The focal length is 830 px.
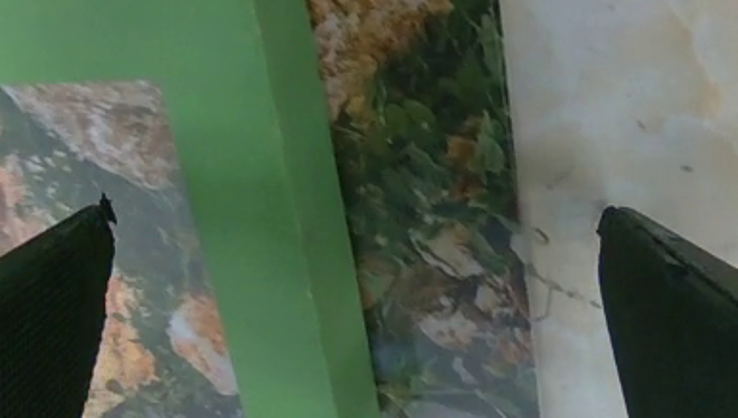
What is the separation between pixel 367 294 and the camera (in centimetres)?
17.2

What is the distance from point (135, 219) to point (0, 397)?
0.084 metres

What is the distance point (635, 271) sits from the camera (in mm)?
130

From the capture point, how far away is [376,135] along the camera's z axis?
15.4cm

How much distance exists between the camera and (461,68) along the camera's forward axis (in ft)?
0.470

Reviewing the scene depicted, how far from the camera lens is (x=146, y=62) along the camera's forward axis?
0.445 ft

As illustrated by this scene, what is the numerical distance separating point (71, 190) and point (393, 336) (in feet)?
0.258

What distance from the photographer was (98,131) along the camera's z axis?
175 millimetres

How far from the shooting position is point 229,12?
127 mm

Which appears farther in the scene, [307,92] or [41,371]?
[307,92]

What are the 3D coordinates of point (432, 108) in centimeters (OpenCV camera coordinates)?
(1.1, -1.8, 14.8)

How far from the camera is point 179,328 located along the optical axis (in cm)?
19.6

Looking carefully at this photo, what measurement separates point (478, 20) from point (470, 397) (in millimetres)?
82

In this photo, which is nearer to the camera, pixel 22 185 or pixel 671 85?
pixel 671 85

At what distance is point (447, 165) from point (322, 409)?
0.053m

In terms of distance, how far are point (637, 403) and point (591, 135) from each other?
4.6 cm

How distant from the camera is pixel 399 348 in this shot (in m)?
0.177

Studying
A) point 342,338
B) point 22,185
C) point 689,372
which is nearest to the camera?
point 689,372

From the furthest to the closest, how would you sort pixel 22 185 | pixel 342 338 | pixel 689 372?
pixel 22 185
pixel 342 338
pixel 689 372

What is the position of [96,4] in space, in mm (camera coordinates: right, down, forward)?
(-45, -34, 133)

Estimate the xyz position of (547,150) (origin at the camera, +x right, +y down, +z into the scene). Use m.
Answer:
(0.032, -0.011, 0.151)

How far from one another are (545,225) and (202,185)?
0.211 ft

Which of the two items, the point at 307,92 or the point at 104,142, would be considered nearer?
the point at 307,92
